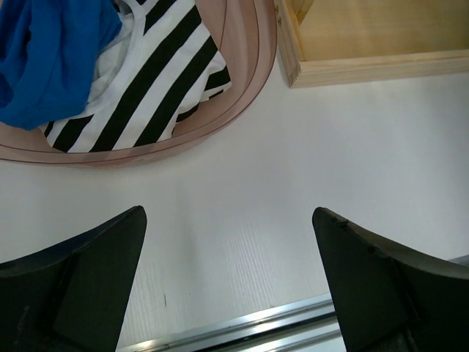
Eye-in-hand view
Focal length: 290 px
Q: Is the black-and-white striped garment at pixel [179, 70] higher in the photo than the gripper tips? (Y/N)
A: Y
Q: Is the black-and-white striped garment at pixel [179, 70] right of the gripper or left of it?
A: left
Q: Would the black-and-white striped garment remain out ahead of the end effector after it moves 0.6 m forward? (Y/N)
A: N
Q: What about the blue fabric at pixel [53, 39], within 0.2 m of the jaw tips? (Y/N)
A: N
